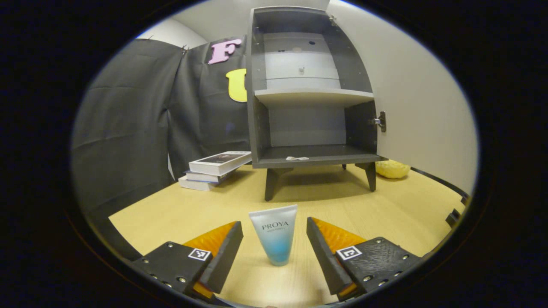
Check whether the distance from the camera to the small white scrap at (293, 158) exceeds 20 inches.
nope
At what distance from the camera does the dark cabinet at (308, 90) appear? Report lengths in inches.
about 11.8 inches
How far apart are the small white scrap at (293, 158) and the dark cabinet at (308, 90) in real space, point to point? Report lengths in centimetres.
about 21.2 centimetres
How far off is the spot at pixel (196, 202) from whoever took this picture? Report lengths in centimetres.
about 39.4 centimetres
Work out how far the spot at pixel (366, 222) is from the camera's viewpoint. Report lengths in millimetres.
about 230 millimetres
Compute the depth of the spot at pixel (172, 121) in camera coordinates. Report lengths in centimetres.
about 86.4 centimetres
